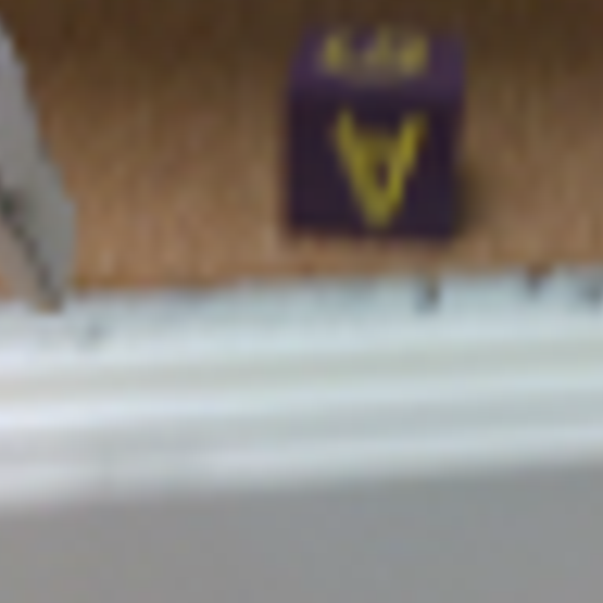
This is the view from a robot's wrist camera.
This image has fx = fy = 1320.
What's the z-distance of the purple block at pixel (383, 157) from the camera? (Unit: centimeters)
24.4 cm

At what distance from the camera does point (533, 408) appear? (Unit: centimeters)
23.5 cm

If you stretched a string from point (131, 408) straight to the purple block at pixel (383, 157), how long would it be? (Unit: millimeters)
65 mm

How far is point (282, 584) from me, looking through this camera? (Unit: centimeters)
23.1 cm

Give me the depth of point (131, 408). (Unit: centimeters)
23.2 cm

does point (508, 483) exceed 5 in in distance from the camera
Yes

